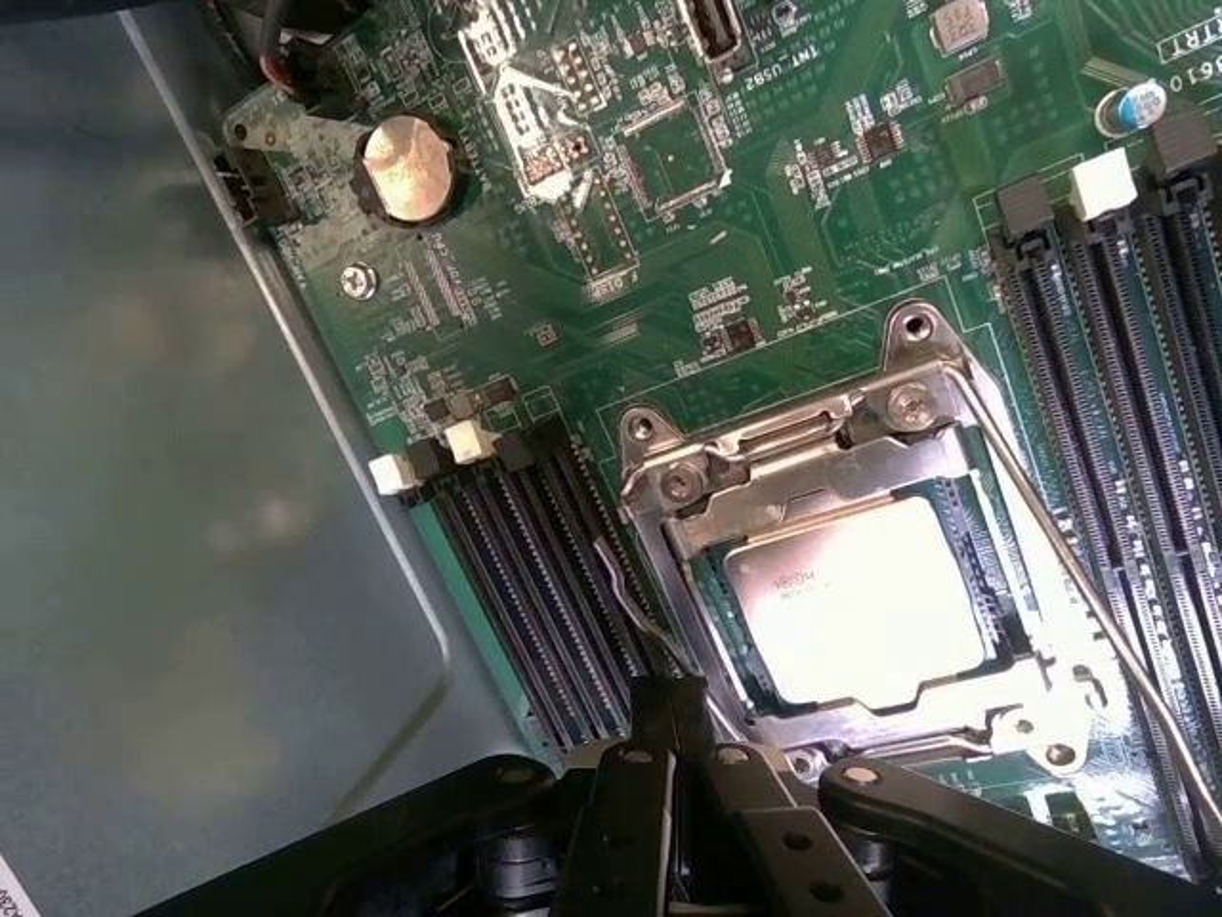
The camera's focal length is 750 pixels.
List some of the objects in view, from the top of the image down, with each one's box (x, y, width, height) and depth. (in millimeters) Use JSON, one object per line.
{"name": "green motherboard", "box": [225, 0, 997, 873], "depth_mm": 142}
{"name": "blue capacitor", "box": [1096, 80, 73, 58], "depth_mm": 114}
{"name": "black RAM slot", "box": [1138, 178, 84, 361], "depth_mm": 117}
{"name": "black RAM slot", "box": [1064, 214, 158, 571], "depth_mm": 122}
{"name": "black RAM slot", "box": [997, 227, 208, 650], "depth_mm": 126}
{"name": "silver screw", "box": [340, 262, 38, 38], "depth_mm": 164}
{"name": "silver screw", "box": [888, 382, 48, 50], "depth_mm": 137}
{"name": "silver screw", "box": [628, 416, 27, 27], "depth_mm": 160}
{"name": "silver screw", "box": [661, 464, 42, 40], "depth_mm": 155}
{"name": "metal CPU socket", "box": [726, 497, 261, 212], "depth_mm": 149}
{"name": "silver screw", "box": [1044, 743, 33, 23], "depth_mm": 156}
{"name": "silver screw", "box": [787, 749, 42, 34], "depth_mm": 166}

